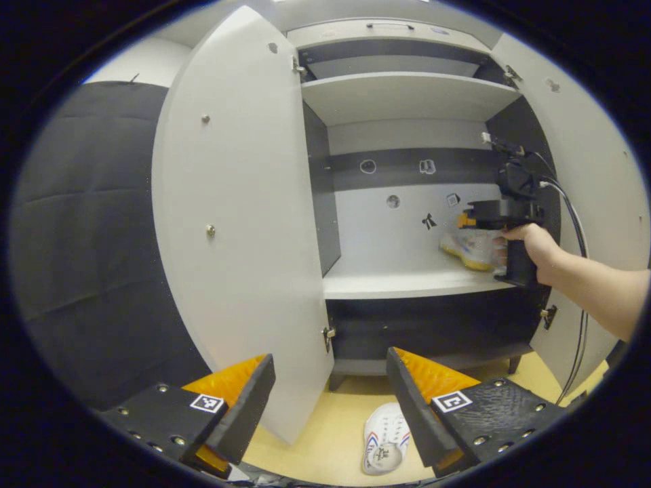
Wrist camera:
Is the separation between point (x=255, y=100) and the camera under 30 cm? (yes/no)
Yes.
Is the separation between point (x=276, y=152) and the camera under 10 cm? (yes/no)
No.
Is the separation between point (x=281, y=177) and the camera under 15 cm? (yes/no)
No.
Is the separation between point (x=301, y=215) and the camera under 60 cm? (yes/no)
Yes.
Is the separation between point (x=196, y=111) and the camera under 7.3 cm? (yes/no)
No.
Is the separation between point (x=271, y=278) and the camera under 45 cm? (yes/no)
Yes.
